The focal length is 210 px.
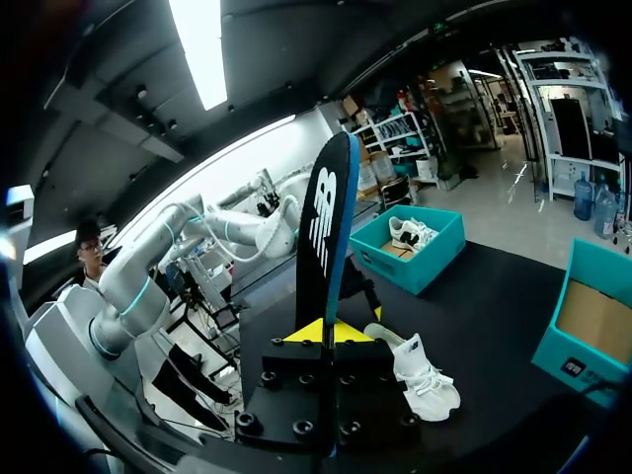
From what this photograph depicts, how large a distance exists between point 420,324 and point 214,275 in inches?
108.20

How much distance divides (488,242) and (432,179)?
1.89 m

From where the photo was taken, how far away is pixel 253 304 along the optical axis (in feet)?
3.44

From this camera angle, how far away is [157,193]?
351.7 cm

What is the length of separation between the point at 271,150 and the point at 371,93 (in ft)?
8.36

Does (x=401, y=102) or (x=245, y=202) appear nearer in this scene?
(x=401, y=102)

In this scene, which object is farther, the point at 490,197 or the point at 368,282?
the point at 490,197

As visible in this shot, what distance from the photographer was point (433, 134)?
2.62m

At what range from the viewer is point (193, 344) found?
2.44 m

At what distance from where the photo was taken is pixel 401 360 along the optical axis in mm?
354

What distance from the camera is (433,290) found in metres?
0.58

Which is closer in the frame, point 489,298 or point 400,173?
point 489,298

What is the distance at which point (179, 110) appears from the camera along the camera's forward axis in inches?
91.00

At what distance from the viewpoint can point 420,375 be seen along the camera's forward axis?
1.037 feet

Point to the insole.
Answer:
(321, 238)

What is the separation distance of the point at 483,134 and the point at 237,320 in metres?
6.06

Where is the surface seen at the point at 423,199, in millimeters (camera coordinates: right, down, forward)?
(1508, -696, 3063)

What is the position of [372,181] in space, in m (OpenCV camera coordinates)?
(0.624, -0.896, 2.868)
